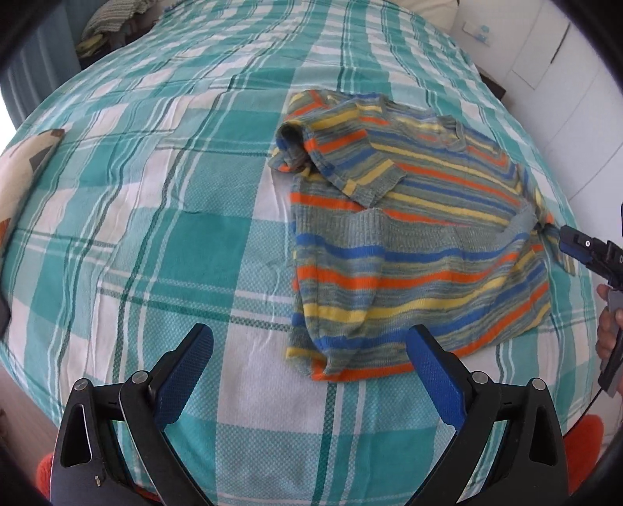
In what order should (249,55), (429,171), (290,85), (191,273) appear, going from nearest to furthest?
1. (191,273)
2. (429,171)
3. (290,85)
4. (249,55)

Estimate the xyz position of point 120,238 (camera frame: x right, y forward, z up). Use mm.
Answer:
(-181, 178, 19)

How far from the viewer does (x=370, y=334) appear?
0.536 ft

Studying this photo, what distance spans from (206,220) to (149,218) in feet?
0.203

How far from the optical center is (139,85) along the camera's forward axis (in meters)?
0.299

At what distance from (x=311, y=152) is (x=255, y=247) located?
97 mm

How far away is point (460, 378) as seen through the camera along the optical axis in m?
0.064

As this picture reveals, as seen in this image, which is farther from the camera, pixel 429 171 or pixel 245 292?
pixel 429 171

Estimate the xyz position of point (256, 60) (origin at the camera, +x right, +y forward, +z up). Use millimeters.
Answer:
(-103, 347, 390)

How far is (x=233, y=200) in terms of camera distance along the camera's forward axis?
0.688 feet

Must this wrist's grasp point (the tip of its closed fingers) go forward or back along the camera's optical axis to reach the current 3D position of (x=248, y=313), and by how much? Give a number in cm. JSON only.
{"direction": "forward", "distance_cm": 4.0}

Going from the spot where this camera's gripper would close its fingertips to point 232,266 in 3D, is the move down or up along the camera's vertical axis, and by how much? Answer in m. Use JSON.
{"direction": "up", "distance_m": 0.028}

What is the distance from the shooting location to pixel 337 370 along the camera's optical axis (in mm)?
150

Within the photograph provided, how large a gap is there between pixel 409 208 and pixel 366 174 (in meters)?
0.057

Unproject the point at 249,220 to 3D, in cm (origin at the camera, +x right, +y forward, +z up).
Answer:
(-5.2, 20.4, 3.3)

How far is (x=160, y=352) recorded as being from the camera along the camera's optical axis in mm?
147

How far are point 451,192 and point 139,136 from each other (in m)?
0.410

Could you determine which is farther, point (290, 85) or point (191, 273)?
point (290, 85)

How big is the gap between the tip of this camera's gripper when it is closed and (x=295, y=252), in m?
0.069

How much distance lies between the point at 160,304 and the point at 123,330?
1.70 inches

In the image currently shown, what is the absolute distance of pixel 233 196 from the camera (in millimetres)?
211

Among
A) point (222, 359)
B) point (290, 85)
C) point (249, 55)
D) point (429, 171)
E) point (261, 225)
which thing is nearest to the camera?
point (222, 359)

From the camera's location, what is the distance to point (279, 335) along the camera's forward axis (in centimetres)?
16.7

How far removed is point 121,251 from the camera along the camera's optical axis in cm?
17.3

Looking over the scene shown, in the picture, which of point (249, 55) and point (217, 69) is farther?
point (249, 55)

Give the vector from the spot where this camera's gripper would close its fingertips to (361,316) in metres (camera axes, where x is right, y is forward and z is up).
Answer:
(0.039, 0.037, -0.007)

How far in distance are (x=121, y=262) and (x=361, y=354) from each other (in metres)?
0.216
